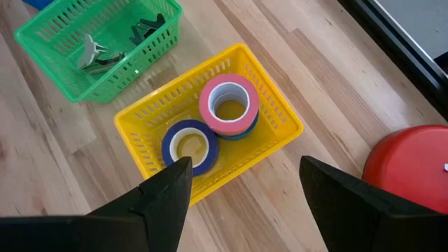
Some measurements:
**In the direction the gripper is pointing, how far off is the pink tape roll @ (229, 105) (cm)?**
16.9cm.

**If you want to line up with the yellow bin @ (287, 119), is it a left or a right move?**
Right.

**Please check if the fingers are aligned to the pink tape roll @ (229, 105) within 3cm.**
Yep.

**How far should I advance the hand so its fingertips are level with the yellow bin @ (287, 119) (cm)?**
11.9cm.

